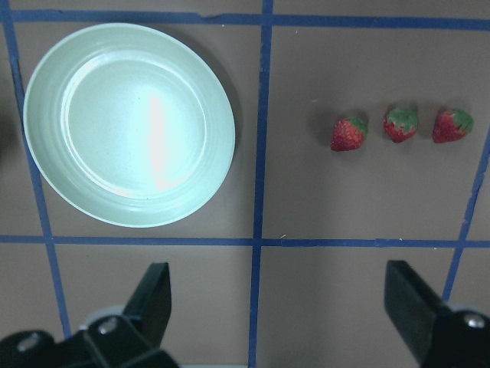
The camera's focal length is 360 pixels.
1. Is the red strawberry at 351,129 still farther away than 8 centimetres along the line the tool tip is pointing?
yes
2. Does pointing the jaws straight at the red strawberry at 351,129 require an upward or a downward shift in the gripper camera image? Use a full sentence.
To be aimed dead at the red strawberry at 351,129, I should move in my camera view up.
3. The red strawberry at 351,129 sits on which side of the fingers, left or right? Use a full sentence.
Measured against the claw, the red strawberry at 351,129 lies right.
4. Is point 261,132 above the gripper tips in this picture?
Yes.
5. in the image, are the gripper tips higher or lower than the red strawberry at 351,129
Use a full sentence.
In the image, the gripper tips appear lower than the red strawberry at 351,129.
